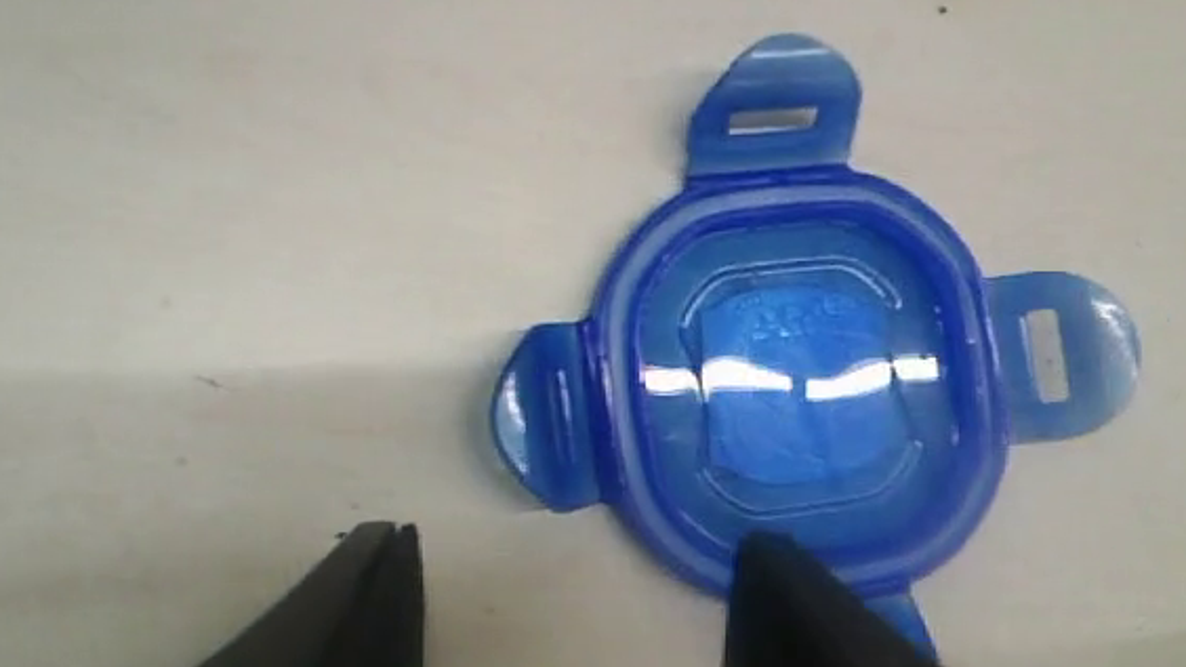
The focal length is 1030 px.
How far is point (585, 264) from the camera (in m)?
0.20
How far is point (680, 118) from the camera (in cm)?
20.7
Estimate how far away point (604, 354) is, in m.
0.20
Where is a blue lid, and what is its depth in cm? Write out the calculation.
Pixel: (804, 426)
Edges: (631, 233), (987, 509)
Size in pixels = √((987 − 631)² + (509 − 233)²) = 450 px
Actual size ≈ 9.0 cm
Distance = focal length × actual size / size in pixels = 1030 × 9.0 / 450 = 20.6 cm
